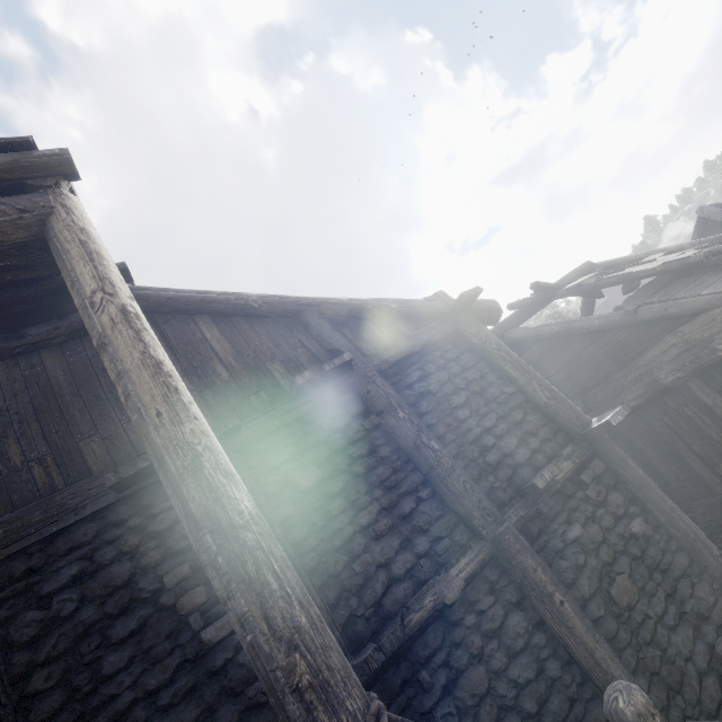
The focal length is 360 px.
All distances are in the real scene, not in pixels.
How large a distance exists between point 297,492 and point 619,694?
337cm

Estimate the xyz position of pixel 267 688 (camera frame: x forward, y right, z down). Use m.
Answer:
(1.91, -0.49, 1.73)

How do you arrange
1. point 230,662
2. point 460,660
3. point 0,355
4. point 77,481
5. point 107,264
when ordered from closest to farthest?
point 107,264 < point 230,662 < point 460,660 < point 77,481 < point 0,355

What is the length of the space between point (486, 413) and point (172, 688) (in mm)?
4945

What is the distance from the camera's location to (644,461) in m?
8.28

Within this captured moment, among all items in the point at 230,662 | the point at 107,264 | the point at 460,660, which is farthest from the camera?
the point at 460,660

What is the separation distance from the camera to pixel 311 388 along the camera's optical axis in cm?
516

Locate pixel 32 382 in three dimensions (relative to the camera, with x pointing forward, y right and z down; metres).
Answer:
(4.61, -4.20, 0.28)

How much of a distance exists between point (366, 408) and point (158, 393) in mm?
3224

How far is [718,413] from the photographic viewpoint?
263 inches

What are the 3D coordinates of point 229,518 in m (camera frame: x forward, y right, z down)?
(2.22, -0.81, 0.97)

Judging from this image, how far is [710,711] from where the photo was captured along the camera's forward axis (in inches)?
162

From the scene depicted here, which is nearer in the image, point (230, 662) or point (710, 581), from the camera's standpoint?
point (230, 662)

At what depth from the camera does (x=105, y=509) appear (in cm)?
404

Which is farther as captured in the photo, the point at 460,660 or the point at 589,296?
the point at 589,296

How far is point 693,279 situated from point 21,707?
1187 centimetres

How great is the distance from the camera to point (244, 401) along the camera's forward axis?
16.7 feet

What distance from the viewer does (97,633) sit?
346 cm

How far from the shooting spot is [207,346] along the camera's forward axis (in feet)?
17.9

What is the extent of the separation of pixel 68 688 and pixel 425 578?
3.55m

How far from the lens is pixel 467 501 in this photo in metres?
4.68

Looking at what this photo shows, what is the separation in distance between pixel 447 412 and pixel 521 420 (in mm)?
1261
